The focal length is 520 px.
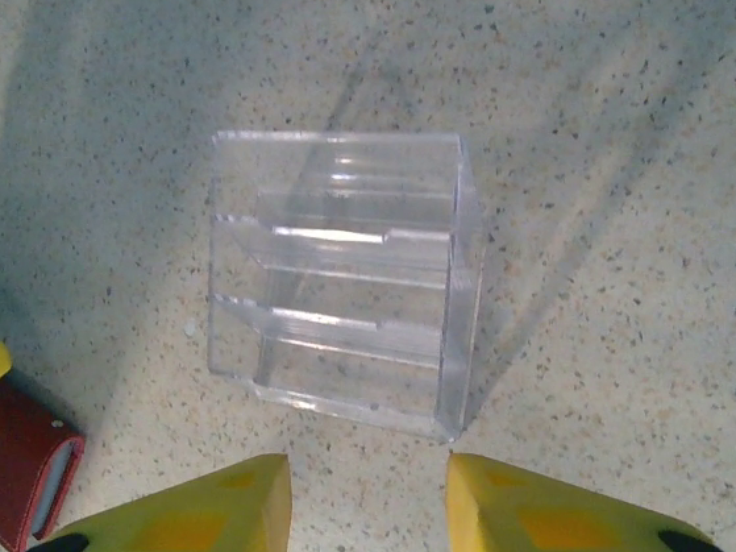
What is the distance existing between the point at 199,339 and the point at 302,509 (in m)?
0.104

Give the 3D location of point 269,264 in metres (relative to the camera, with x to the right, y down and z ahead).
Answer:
(-0.047, -0.006, 0.247)

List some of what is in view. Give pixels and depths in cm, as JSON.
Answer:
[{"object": "card holder", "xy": [3, 468], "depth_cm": 29.2}]

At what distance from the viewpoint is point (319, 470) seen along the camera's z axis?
0.249 metres

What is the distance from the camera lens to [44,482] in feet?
0.939

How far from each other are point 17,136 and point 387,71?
0.261 metres

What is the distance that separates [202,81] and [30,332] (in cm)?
19.4

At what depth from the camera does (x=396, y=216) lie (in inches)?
9.64

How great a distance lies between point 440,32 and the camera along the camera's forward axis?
24.6 centimetres

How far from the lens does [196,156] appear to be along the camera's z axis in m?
0.289

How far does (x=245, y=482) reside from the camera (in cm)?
7.7

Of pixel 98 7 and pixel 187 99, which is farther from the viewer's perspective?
pixel 98 7

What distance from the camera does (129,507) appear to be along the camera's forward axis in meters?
0.069

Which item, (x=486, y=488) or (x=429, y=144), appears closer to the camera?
(x=486, y=488)

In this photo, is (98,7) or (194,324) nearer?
(194,324)

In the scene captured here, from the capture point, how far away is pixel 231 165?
0.280 m

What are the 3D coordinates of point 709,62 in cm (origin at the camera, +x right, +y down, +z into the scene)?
(13.5, -8.4, 20.6)

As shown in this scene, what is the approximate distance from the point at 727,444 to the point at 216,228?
9.20 inches
